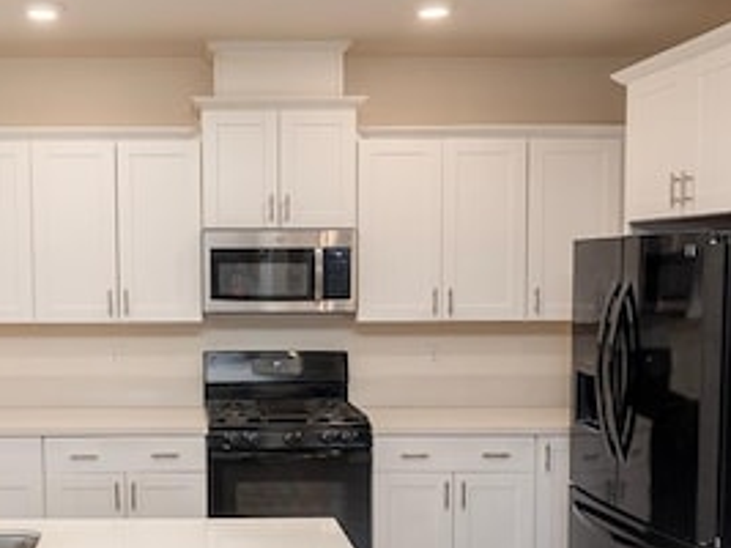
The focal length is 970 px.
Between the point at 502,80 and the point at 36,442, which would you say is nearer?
the point at 36,442

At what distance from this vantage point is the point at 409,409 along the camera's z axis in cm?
490

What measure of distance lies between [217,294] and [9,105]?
148cm

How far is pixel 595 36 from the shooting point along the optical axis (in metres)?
4.65

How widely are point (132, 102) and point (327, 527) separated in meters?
2.97

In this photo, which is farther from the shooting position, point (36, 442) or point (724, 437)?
point (36, 442)

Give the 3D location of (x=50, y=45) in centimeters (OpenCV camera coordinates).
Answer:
(-148, -106, 455)

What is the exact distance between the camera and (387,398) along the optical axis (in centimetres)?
499

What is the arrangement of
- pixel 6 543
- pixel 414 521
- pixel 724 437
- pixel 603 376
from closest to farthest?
pixel 6 543, pixel 724 437, pixel 603 376, pixel 414 521

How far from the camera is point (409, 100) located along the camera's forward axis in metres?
5.02

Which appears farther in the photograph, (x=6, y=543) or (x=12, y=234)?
(x=12, y=234)

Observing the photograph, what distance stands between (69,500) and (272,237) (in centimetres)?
151

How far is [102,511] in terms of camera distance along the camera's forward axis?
417 cm

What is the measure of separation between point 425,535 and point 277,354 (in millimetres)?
1198

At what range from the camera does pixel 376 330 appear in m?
4.99

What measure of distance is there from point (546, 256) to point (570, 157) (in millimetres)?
479

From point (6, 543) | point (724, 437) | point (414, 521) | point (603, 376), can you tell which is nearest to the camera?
point (6, 543)

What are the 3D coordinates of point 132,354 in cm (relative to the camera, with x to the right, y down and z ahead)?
(-120, 42, 489)

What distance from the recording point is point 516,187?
4720 mm

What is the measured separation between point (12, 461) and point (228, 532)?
2.08 meters

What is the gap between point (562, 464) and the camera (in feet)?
14.4

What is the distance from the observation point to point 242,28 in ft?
14.2

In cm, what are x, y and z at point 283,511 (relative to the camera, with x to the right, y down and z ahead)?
(-37, 105, 420)
